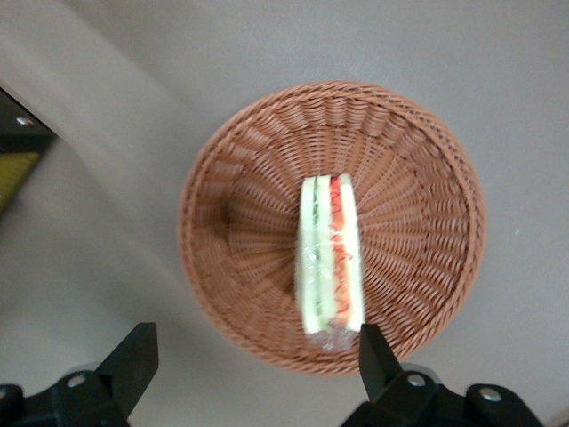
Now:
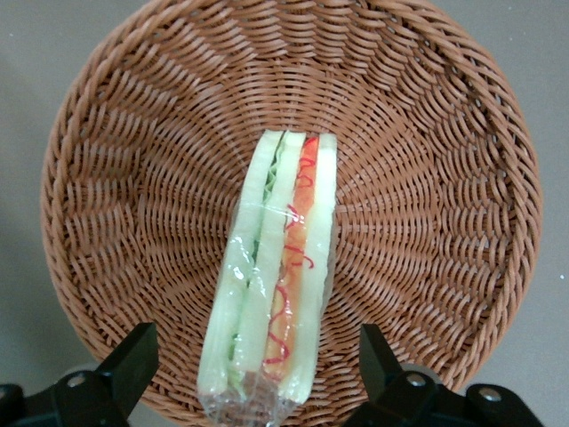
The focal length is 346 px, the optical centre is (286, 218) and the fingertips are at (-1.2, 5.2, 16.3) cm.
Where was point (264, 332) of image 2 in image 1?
[333, 298]
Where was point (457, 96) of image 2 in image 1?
[419, 139]
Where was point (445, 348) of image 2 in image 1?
[442, 292]
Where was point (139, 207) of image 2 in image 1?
[229, 238]
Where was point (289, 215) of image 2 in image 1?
[332, 231]
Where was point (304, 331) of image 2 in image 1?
[355, 293]
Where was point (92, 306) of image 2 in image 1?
[217, 306]
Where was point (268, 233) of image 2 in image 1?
[322, 244]
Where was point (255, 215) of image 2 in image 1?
[312, 235]
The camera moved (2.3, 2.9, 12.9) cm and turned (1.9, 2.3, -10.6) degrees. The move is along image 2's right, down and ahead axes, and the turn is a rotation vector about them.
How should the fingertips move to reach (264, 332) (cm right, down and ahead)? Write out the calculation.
In image 1: (333, 298)
Lens distortion: small
With the camera's turn undone = (333, 298) rotated by (-1.9, -2.3, 10.6) degrees = (303, 316)
Disparity in x = 303 − 264 = 39 px
Pixels from centre = 303 − 286 = 17 px
Depth = (focal length × move right − pixels from centre × move ahead) / disparity = (346 × 2.3 − 17 × 12.9) / 39 = (795.8 − 219.3) / 39 = 576.5 / 39 = 14.8 cm
Right of the camera = (x − centre x) × depth / focal length = (264 − 286) × 14.8 / 346 = -0.9 cm
Down from the camera = (y − centre y) × depth / focal length = (332 − 218) × 14.8 / 346 = 4.9 cm
Offset = (right, down, depth) − fingertips = (-0.9, 4.9, 14.8) − (-1.2, 5.2, 16.3) = (0.3, -0.3, -1.5) cm
If I closed now, would that point be between the fingertips? yes
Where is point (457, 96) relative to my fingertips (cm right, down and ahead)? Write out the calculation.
In image 1: (419, 139)
Lens distortion: small
With the camera's turn undone = (419, 139) rotated by (-1.9, -2.3, 10.6) degrees = (414, 176)
Disparity in y = 176 − 96 = 80 px
Pixels from centre = 176 − 218 = -42 px
Depth = (focal length × move down − pixels from centre × move ahead) / disparity = (346 × 2.9 − (-42) × 12.9) / 80 = (1003.4 − (-541.8)) / 80 = 1545.2 / 80 = 19.3 cm
Right of the camera = (x − centre x) × depth / focal length = (457 − 286) × 19.3 / 346 = 9.5 cm
Down from the camera = (y − centre y) × depth / focal length = (96 − 218) × 19.3 / 346 = -6.8 cm
Offset = (right, down, depth) − fingertips = (9.5, -6.8, 19.3) − (-1.2, 5.2, 16.3) = (10.7, -12.0, 3.0) cm
If I closed now, would that point be between the fingertips? no
